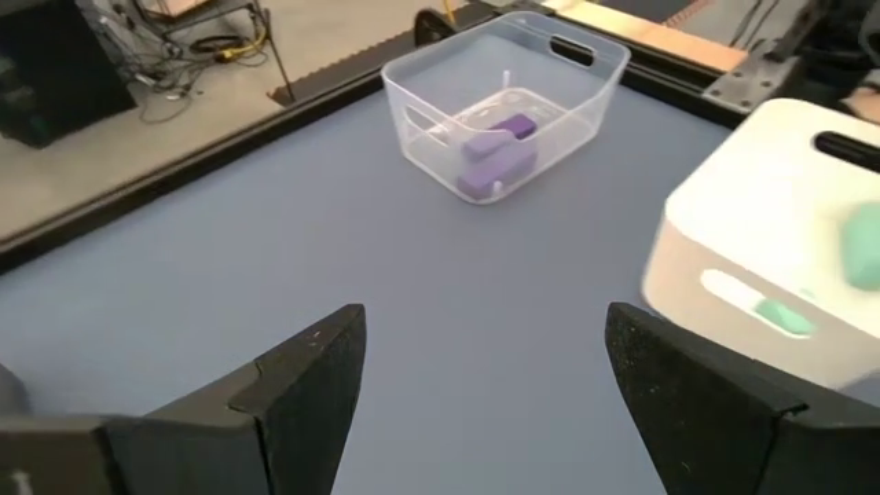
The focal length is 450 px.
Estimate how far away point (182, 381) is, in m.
0.282
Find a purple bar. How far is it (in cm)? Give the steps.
Location: (509, 164)
Endpoints: (462, 192), (535, 149)
Size in pixels = sqrt((535 - 462)**2 + (192 - 149)**2) = 85 px
True size ~ 7.0 cm
Distance = focal length * true size / size in pixels = 450 * 7.0 / 85 = 37.1 cm
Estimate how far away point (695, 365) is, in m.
0.073
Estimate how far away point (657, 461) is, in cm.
8.5
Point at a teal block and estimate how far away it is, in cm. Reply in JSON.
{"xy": [857, 261], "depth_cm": 31.0}
